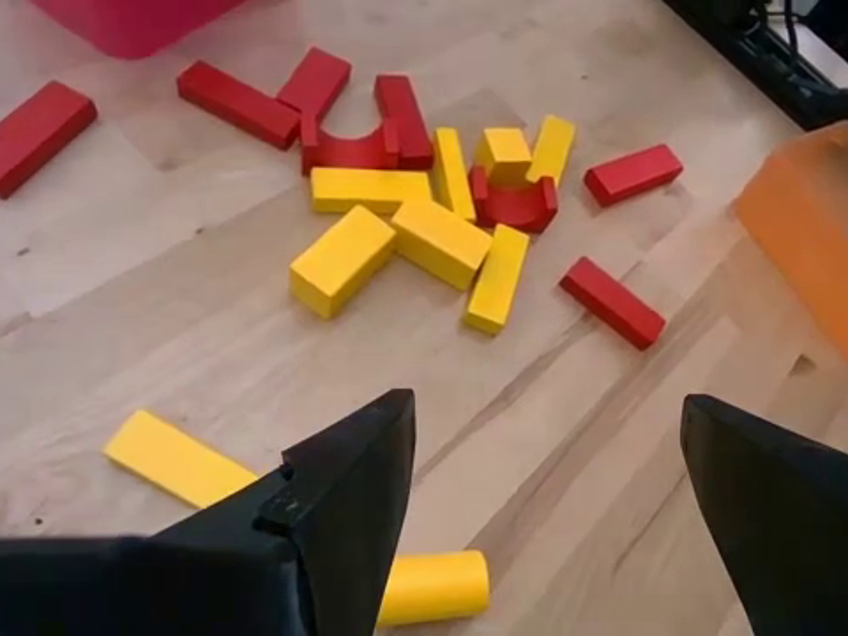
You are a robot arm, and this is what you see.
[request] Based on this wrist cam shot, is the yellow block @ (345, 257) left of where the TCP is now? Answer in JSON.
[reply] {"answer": true}
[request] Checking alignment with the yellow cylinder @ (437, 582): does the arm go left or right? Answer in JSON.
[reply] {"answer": "left"}
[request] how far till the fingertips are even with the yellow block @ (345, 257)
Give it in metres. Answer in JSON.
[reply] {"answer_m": 0.223}
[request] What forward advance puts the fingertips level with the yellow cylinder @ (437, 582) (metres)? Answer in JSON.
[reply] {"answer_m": 0.116}
